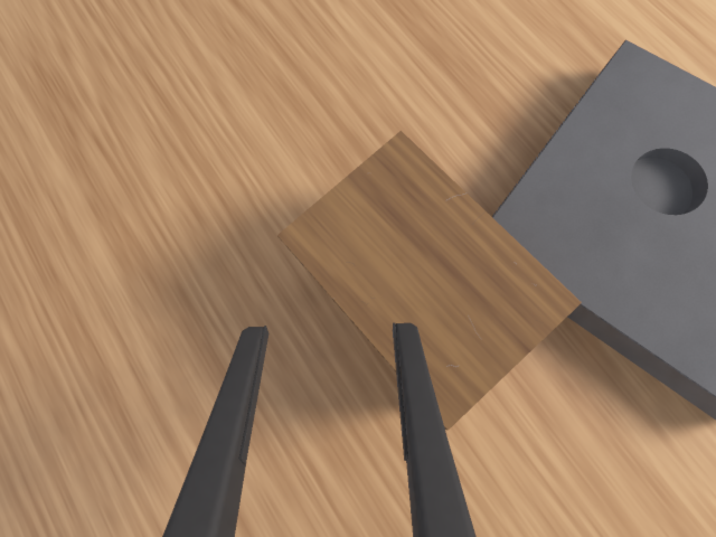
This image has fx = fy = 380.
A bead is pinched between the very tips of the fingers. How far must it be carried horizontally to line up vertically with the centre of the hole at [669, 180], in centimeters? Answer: approximately 17.1 cm
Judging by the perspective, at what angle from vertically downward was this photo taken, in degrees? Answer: approximately 13°
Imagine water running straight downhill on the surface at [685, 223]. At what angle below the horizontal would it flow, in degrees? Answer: approximately 0°
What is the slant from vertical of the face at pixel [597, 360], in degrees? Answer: approximately 90°
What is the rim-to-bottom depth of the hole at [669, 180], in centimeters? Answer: approximately 0.9 cm
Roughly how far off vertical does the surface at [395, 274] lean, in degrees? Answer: approximately 90°
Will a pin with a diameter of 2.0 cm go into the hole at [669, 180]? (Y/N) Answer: Y
